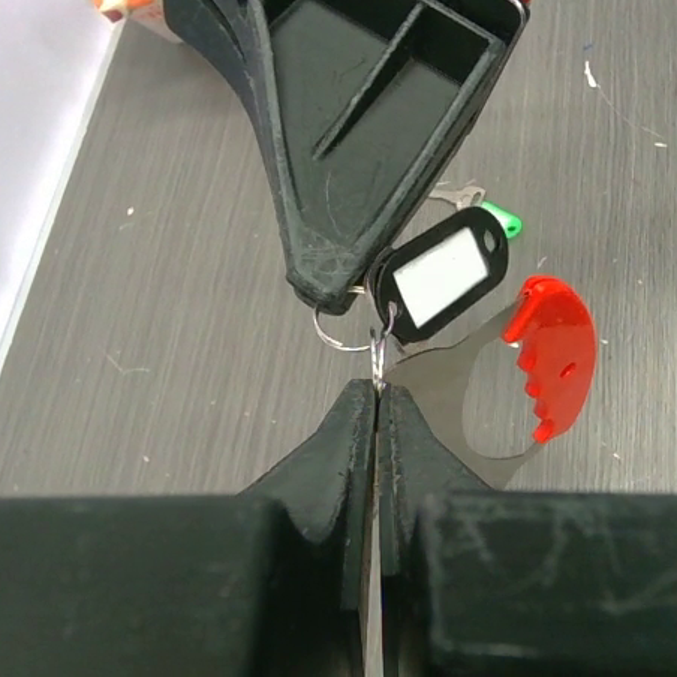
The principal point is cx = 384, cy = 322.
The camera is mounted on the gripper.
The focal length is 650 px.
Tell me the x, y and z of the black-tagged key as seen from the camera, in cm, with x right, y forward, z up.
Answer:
1.3, 15.6, 1.2
